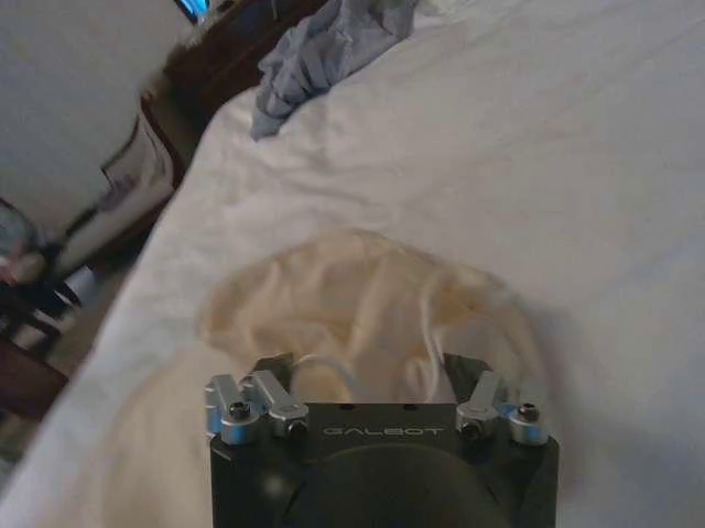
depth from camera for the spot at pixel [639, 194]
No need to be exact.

279 mm, roughly.

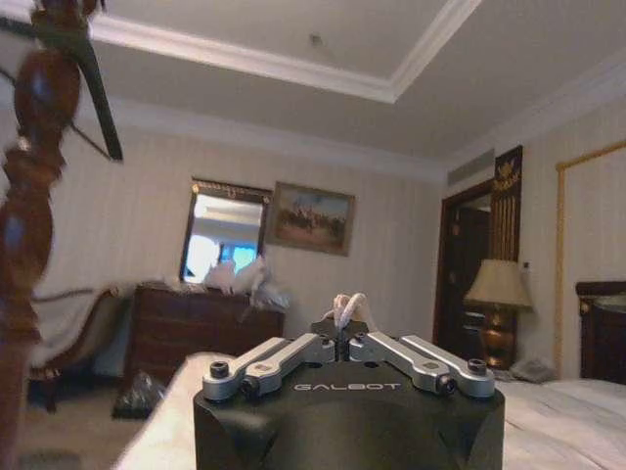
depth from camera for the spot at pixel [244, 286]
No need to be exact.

3039 mm, roughly.

